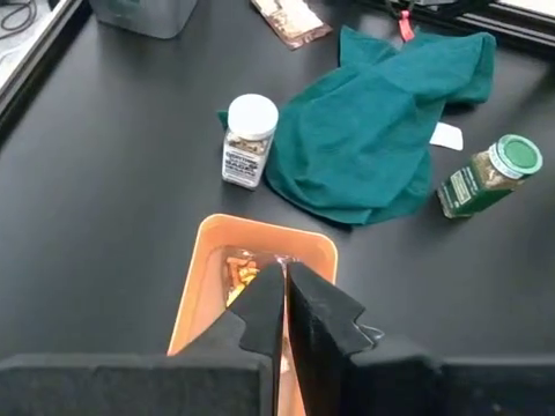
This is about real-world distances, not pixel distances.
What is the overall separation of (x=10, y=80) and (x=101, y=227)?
22.0 centimetres

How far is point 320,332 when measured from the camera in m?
0.07

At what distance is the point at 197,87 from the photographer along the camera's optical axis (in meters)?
0.48

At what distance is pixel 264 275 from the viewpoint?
9.4 cm

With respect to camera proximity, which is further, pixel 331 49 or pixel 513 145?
pixel 331 49

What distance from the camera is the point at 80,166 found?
1.341 ft

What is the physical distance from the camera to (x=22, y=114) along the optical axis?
1.392 ft

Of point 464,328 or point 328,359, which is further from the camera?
point 464,328

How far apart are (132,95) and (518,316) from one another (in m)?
0.52

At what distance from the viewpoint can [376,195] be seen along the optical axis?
422 mm

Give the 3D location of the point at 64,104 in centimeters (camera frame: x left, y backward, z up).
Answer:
(26.2, -44.0, 12.7)

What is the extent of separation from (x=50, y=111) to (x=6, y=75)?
2.74 inches

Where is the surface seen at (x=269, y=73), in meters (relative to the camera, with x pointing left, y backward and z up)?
(0.011, -0.511, 0.183)

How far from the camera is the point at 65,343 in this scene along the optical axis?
0.33 meters

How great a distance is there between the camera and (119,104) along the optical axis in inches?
17.79

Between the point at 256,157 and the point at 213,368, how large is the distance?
34.4 centimetres

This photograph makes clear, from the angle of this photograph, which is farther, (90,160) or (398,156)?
(398,156)
